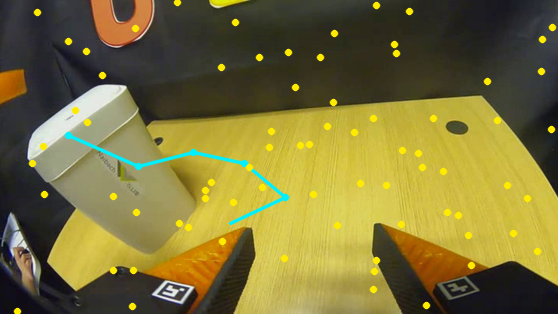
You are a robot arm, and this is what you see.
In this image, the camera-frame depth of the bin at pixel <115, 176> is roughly 32 cm.
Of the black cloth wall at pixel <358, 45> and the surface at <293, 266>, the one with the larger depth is the black cloth wall at pixel <358, 45>.
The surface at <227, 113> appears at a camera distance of 71 cm.
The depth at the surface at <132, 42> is 56 cm.
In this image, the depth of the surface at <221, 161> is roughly 57 cm.
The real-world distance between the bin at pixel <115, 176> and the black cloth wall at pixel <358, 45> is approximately 55 cm.
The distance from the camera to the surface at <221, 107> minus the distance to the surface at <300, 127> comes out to 9 cm.
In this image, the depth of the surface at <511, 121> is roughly 48 cm.
